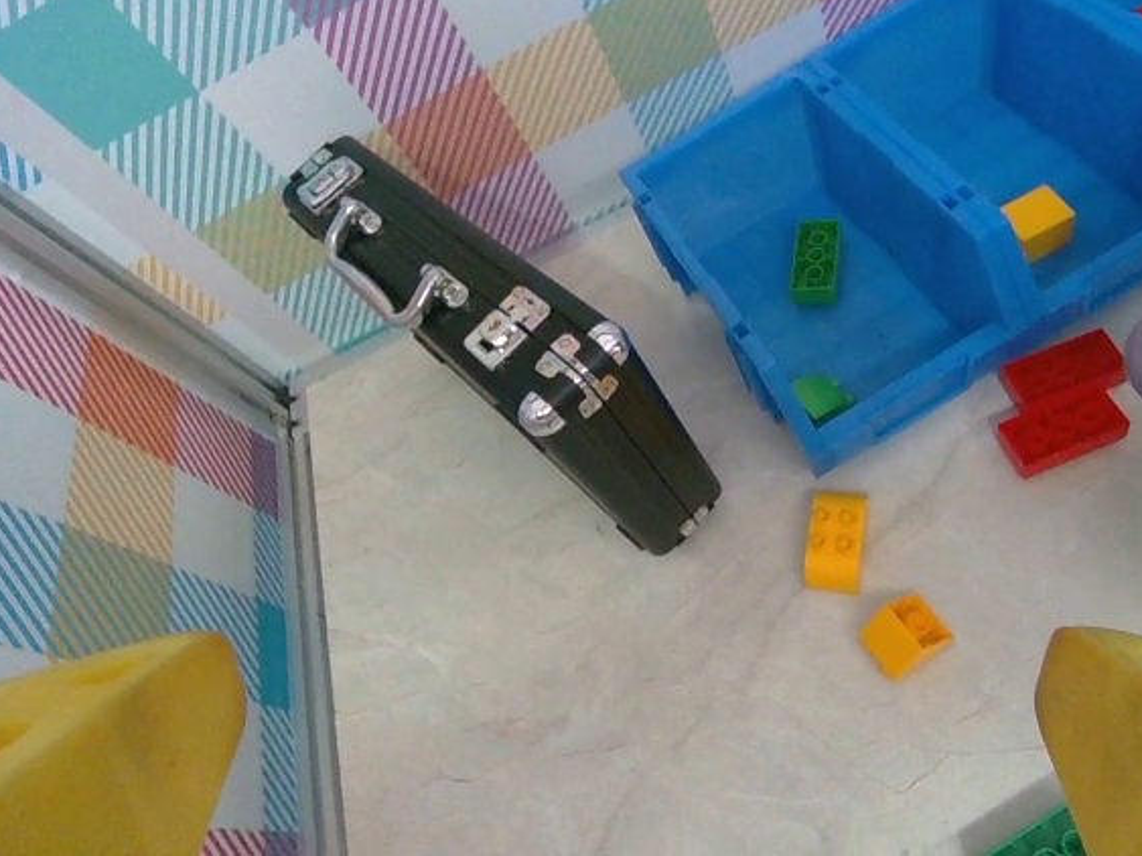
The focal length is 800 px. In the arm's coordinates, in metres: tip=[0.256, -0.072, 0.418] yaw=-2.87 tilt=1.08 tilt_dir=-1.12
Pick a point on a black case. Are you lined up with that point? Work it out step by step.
Black case: at (536, 349)
Going straight down, the gripper lands at: (883, 853)
Error right in the picture ≈ -0.108 m
Error up in the picture ≈ 0.195 m
Picture right, in the arm's axes = (cos(yaw), sin(yaw)) = (cos(-2.87), sin(-2.87)) = (-0.963, -0.268)
Picture up, in the arm's axes = (-sin(yaw), cos(yaw)) = (0.268, -0.963)
Move = error right × picture right + error up × picture up = -0.108 × (-0.963, -0.268) + 0.195 × (0.268, -0.963) = (0.156, -0.159) m
Target = tip + move = (0.256, -0.072) + (0.156, -0.159) = (0.412, -0.231) m
Length of the move = √(0.156² + (-0.159)²) = 0.223 m
Lined up (within 0.02 m)? 0.223 ≥ 0.02, so no
